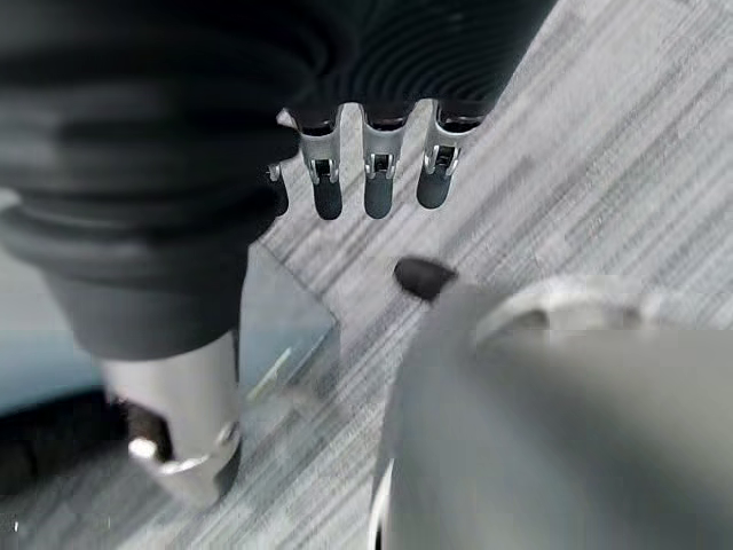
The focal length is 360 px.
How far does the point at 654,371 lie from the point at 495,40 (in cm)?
13.6

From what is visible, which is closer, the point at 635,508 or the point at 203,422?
the point at 203,422

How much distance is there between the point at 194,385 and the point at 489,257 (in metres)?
0.564

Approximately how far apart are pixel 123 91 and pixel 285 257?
0.608 meters

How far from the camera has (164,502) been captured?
0.619 m

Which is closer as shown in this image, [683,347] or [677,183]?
[683,347]

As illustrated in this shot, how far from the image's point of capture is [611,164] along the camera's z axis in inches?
21.09

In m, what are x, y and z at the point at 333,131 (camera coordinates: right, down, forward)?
(-0.005, -0.061, 0.139)

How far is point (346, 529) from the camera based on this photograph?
591mm

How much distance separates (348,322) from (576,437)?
0.498 m

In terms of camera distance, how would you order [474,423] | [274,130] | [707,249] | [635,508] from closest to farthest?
[274,130] < [635,508] < [474,423] < [707,249]

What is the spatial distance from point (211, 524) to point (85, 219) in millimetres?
775

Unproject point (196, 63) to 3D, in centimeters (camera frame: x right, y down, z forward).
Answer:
(-1.8, -2.8, 4.4)

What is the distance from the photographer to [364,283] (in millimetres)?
606

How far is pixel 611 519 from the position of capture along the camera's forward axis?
9.1 cm

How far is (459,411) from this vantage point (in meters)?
0.139

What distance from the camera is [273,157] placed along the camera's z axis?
0.213ft

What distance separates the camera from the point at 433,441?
5.27 inches

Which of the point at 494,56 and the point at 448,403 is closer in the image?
the point at 494,56

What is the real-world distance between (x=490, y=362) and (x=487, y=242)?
44.8 cm

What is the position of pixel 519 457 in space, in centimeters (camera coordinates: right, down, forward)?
(5.3, 5.2, 11.3)

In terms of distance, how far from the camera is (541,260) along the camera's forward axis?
0.548 m

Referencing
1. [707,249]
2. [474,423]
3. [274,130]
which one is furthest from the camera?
[707,249]
